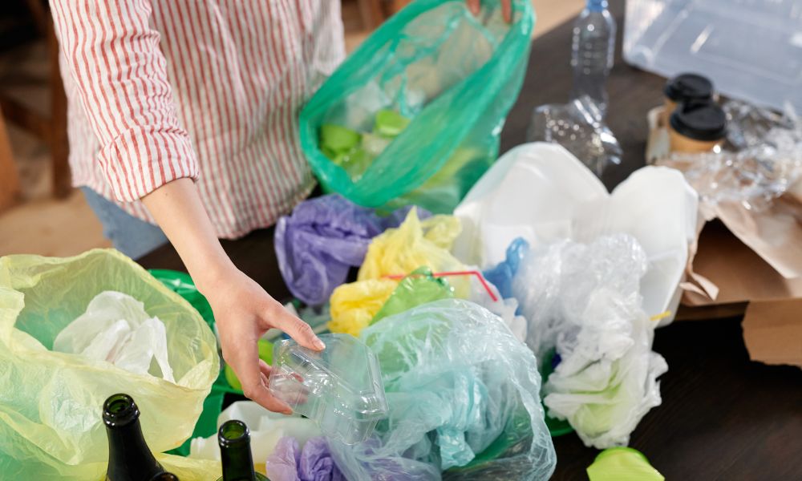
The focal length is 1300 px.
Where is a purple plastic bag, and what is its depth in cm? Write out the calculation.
Position in the image: (326, 244)
Endpoints: (281, 276), (410, 207)
Size in the image = √((410 - 281)² + (276 - 207)²) = 146 px
Actual size ≈ 20.7 cm
Depth = focal length · actual size / size in the image = 1300 · 20.7 / 146 = 184.3 cm
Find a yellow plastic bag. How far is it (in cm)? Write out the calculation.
Position in the image: (396, 264)
Endpoints: (329, 324), (457, 220)
Size in the image = √((457 - 329)² + (324 - 220)²) = 165 px
Actual size ≈ 22.3 cm
Depth = focal length · actual size / size in the image = 1300 · 22.3 / 165 = 175.7 cm
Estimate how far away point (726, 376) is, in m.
1.75
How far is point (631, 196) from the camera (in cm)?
188.1
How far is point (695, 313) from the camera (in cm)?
178.7
